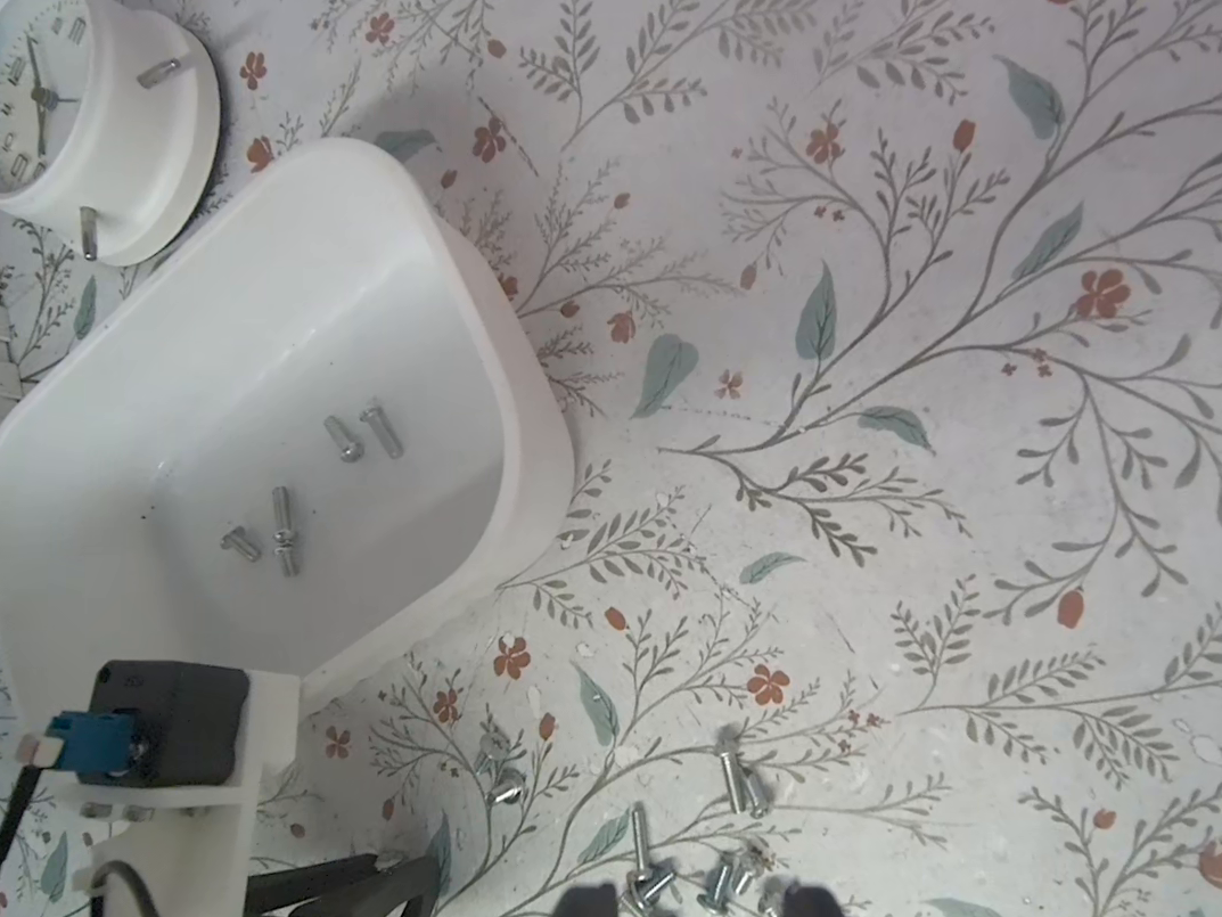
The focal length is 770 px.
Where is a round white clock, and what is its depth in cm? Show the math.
Position in the image: (78, 111)
Edges: (25, 219), (142, 12)
Size in the image = sqrt((142 - 25)^2 + (219 - 12)^2) = 238 px
Physical size: about 10.1 cm
Distance = focal length * physical size / size in the image = 770 * 10.1 / 238 = 32.7 cm
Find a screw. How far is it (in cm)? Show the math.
Position in the image: (283, 496)
Edges: (280, 487), (287, 576)
Size in the image = sqrt((287 - 280)^2 + (576 - 487)^2) = 89 px
Physical size: about 3.8 cm
Distance = focal length * physical size / size in the image = 770 * 3.8 / 89 = 32.9 cm
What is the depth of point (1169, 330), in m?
0.24
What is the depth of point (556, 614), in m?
0.30
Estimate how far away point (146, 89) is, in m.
0.34
